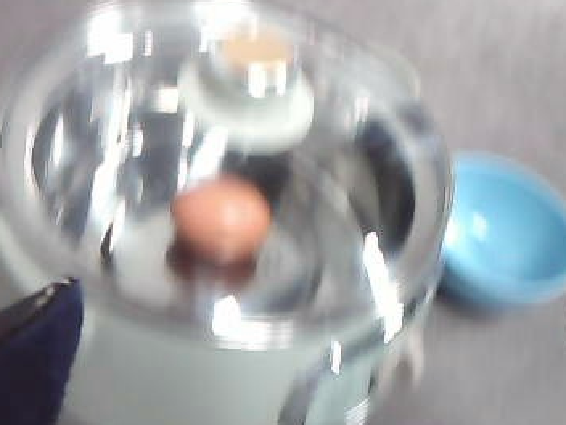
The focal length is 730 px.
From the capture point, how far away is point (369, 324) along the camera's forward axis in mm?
343

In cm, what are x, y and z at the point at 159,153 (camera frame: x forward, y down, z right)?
(46.1, -3.7, -7.7)

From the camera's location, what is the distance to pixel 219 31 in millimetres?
451

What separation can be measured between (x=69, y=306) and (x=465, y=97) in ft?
1.998

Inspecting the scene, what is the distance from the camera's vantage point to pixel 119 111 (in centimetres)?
43.0

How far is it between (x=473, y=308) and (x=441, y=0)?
1.356 feet

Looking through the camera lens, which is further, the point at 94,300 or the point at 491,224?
the point at 491,224

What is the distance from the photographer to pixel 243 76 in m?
0.342

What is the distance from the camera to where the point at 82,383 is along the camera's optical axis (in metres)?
0.361

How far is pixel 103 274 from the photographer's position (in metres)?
0.325

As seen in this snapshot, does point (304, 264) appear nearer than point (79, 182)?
No

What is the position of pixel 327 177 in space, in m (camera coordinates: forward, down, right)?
(0.489, -0.023, 0.030)

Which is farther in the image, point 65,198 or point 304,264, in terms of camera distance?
point 304,264

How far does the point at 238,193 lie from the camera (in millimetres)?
443

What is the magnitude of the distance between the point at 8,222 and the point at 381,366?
0.187m

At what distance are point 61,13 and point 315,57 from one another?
0.997ft

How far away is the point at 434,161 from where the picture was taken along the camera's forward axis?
16.72 inches
